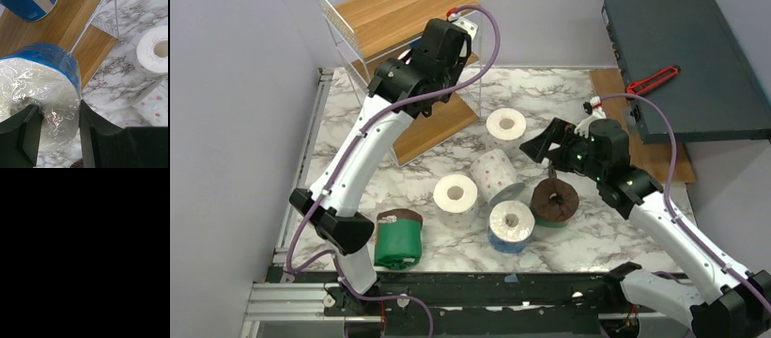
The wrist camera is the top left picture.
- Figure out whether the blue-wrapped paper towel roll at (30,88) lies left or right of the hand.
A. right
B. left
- B. left
